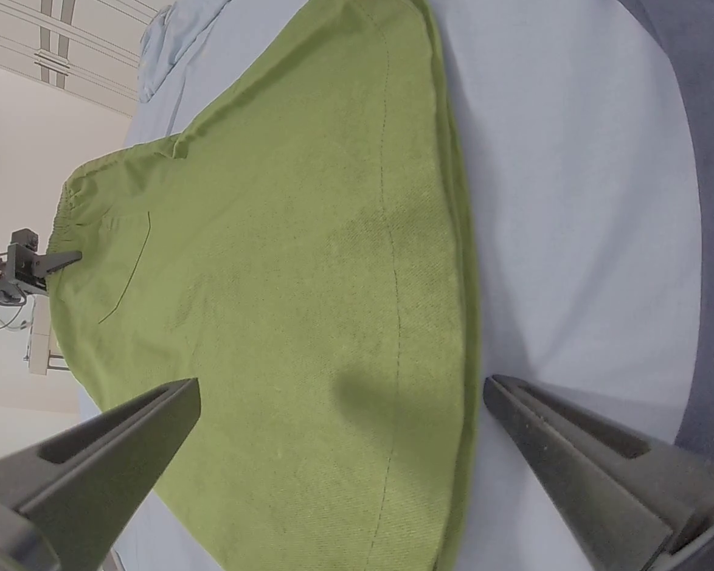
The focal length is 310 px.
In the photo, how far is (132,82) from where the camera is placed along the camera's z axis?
1365 mm

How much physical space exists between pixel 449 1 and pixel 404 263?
11.5 cm

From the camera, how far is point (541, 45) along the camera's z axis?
7.6cm

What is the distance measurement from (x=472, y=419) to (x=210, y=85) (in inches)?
15.46

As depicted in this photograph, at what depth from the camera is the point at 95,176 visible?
0.286 m

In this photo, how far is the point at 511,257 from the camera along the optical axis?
82 mm

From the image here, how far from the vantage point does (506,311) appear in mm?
81

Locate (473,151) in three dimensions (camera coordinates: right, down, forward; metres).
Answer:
(0.038, -0.042, 0.091)

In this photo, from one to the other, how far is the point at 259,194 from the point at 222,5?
1.674 ft

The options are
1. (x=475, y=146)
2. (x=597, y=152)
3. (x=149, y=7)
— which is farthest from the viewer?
(x=149, y=7)

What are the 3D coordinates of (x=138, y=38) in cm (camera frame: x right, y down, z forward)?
(-105.7, -115.4, 100.5)

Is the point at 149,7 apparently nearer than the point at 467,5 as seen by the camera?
No

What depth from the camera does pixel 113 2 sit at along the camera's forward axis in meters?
0.759

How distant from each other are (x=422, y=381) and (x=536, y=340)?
35mm

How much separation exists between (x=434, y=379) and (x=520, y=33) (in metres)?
0.118

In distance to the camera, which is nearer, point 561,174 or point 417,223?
point 561,174

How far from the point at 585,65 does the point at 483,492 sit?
4.92 inches

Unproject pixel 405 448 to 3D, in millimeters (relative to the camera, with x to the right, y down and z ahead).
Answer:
(15, 51, 94)

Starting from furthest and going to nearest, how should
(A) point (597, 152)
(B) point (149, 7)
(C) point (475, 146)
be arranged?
(B) point (149, 7) → (C) point (475, 146) → (A) point (597, 152)

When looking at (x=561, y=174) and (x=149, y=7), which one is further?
(x=149, y=7)

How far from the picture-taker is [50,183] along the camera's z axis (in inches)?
81.38

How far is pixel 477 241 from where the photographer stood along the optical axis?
0.291 ft

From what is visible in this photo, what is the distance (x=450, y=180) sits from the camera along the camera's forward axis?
9.3 cm
